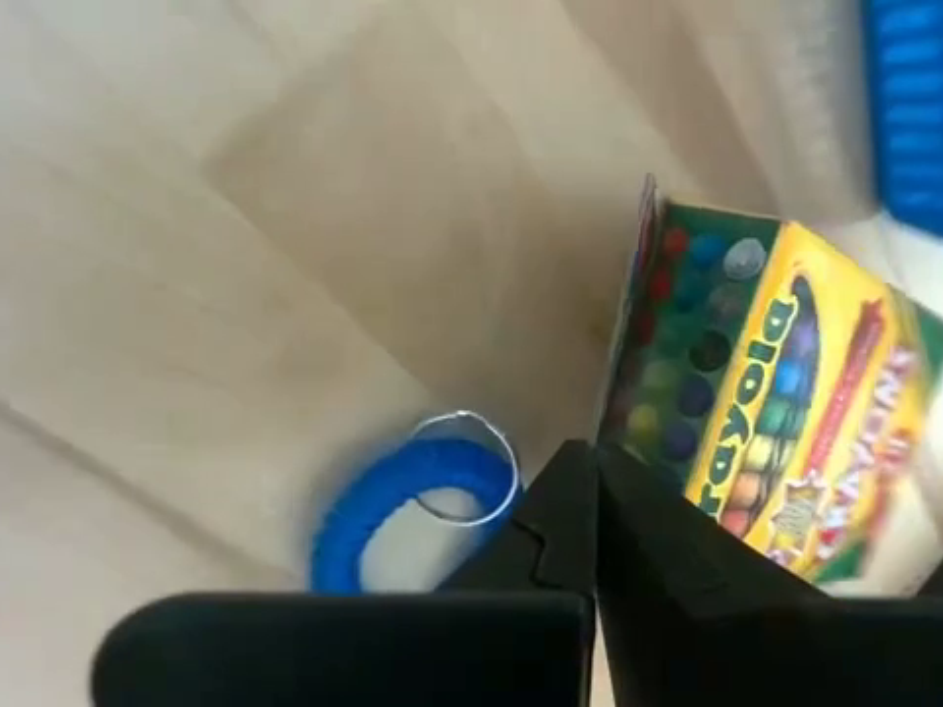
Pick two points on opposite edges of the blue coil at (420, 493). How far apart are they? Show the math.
Actual size ≈ 4.4 cm
Edge pixels: (313, 540), (513, 453)
Apparent size = √((513 − 313)² + (540 − 453)²) = 218 px
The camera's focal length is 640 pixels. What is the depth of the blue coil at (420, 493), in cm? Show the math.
Depth = focal length × actual size ÷ apparent size = 640 × 4.4 ÷ 218 = 12.9 cm
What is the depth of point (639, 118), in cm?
13.3
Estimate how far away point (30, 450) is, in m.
0.10
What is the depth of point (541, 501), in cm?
7.9
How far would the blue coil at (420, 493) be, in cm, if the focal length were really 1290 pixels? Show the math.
Depth = focal length × actual size ÷ apparent size = 1290 × 4.4 ÷ 218 = 26.0 cm
